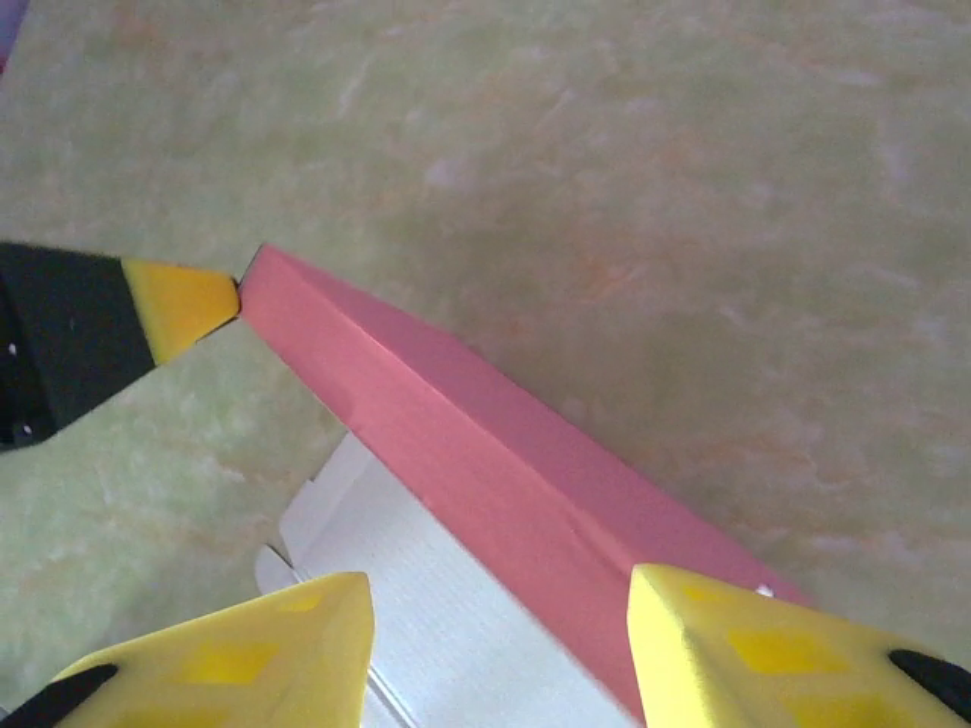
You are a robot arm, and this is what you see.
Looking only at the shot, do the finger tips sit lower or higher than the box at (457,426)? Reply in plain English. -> The finger tips are lower in the shot.
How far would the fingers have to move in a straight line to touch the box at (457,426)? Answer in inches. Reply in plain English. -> From the end effector fingertips to the box at (457,426) it is 2.9 in.
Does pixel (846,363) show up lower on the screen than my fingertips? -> No.
